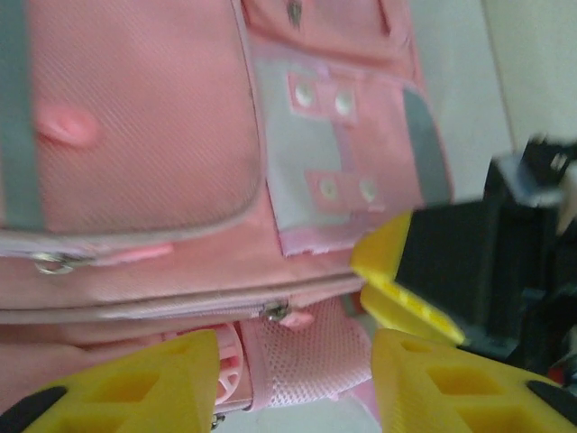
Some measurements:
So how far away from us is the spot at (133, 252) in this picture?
13.8 cm

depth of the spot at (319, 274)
18.8 cm

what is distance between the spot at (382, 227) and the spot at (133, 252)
11.1 cm

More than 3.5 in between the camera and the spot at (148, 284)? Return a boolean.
True

